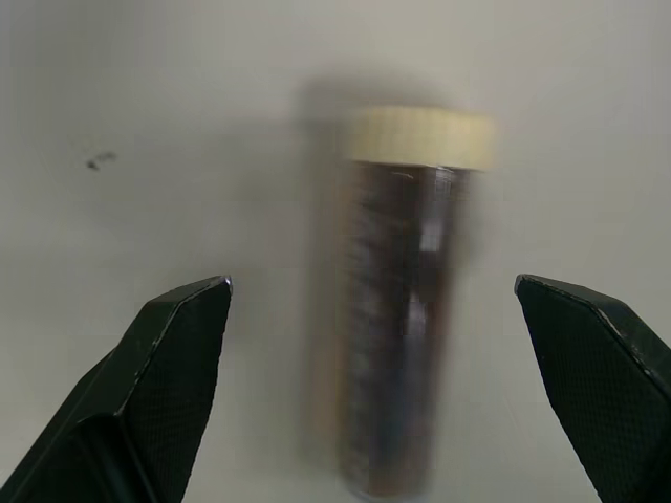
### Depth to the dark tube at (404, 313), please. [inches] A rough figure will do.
Its depth is about 4 in.

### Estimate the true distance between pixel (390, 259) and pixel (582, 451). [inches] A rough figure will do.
I get 2 in.

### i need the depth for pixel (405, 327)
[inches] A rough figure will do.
I'd say 4 in.

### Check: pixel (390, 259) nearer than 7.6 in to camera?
Yes

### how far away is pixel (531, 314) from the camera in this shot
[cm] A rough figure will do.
Close to 9 cm.

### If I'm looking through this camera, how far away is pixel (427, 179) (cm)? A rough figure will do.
It's about 10 cm away.

